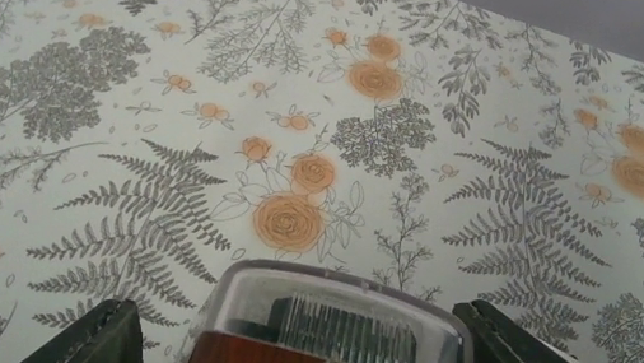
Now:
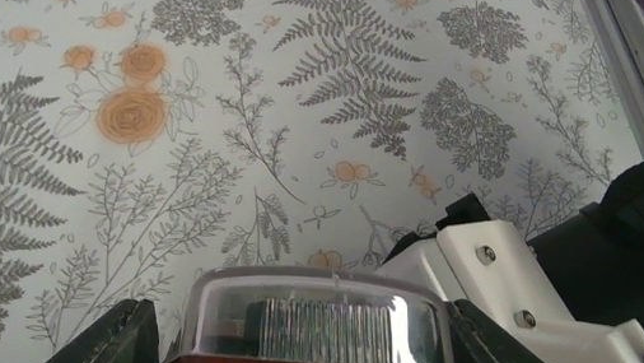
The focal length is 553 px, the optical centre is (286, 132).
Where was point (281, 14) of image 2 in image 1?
[461, 167]
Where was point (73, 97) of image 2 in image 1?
[238, 185]
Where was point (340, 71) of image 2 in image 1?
[510, 247]
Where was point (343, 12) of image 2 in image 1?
[526, 184]
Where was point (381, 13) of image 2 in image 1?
[568, 198]
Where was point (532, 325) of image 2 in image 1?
out of view
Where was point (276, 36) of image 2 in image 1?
[451, 188]
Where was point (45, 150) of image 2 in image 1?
[197, 228]
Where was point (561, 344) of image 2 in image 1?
out of view
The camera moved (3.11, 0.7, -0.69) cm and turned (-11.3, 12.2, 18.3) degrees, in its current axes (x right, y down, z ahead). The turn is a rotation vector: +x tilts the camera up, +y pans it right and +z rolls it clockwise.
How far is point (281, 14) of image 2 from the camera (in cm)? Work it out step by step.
In image 1: (461, 167)
Lens distortion: small
Corrected for the turn = (461, 167) rotated by (11.3, -12.2, -18.3) degrees = (326, 23)
Disparity in x = 326 - 281 = 45 px
Pixels from centre = 326 - 286 = 40 px
Depth = (focal length · move right - pixels from centre · move ahead) / disparity = (553 · 3.11 - 40 · (-0.69)) / 45 = (1719.83 - (-27.6)) / 45 = 1747.43 / 45 = 38.8 cm
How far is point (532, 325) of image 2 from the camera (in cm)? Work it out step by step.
In image 1: out of view, so can't triangulate
Depth by eye ≈ 15.1 cm
